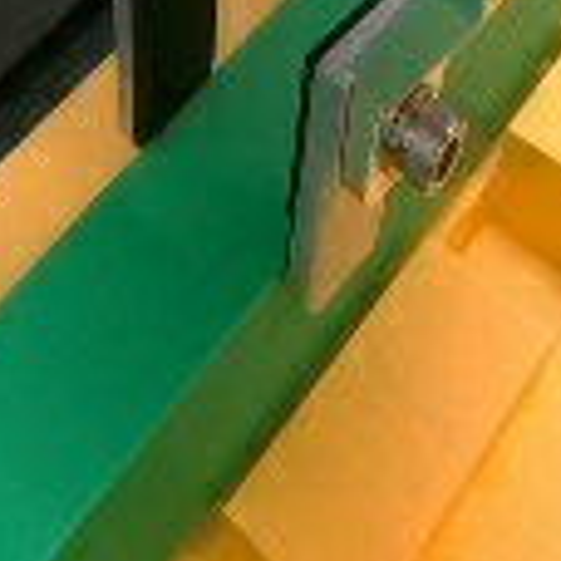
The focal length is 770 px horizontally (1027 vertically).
Next, the distance between the spot at (287, 145) and the spot at (56, 278).
A. 0.4 inches
B. 3.9 inches
C. 1.9 inches
D. 0.9 inches
C. 1.9 inches
Under 9 inches from the camera, the spot at (86, 538)?
A. No
B. Yes
B. Yes
Under 3 inches from the camera, the spot at (287, 145)?
A. Yes
B. No
B. No
Estimate depth: the spot at (243, 169).
A. 3.6 inches
B. 9.4 inches
C. 5.8 inches
C. 5.8 inches
